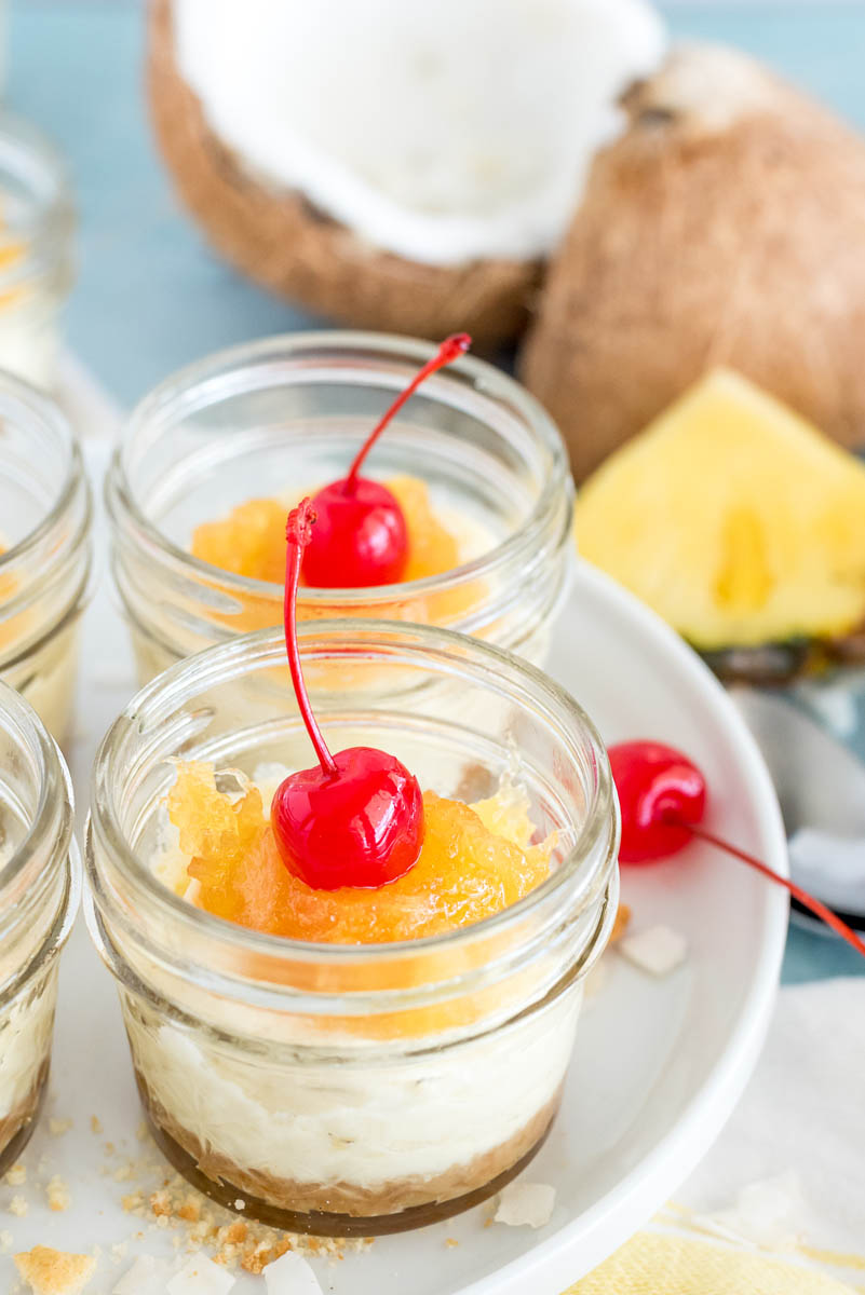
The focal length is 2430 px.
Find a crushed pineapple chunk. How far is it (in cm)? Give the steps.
Pixel: (396, 911)
Edges: (183, 853), (544, 875)
Size in pixels = sqrt((544 - 183)^2 + (875 - 853)^2) = 362 px
Real size: about 4.9 cm
Distance from the camera = focal length * real size / size in pixels = 2430 * 4.9 / 362 = 32.9 cm
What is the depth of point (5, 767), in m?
0.34
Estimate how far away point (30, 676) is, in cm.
38.9
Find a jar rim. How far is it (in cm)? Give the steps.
Pixel: (365, 635)
Edges: (93, 778), (610, 786)
Size in pixels = sqrt((610 - 93)^2 + (786 - 778)^2) = 517 px
Real size: about 7.0 cm
Distance from the camera = focal length * real size / size in pixels = 2430 * 7.0 / 517 = 32.9 cm
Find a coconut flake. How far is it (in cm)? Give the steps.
Pixel: (761, 1215)
Edges: (703, 1230), (805, 1202)
Size in pixels = sqrt((805 - 703)^2 + (1230 - 1202)^2) = 106 px
Real size: about 1.6 cm
Distance from the camera = focal length * real size / size in pixels = 2430 * 1.6 / 106 = 36.7 cm
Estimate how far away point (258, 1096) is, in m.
0.32
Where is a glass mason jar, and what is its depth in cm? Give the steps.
Pixel: (351, 1019)
Edges: (336, 1231), (372, 626)
Size in pixels = sqrt((372 - 336)^2 + (1231 - 626)^2) = 606 px
Real size: about 8.1 cm
Distance from the camera = focal length * real size / size in pixels = 2430 * 8.1 / 606 = 32.5 cm
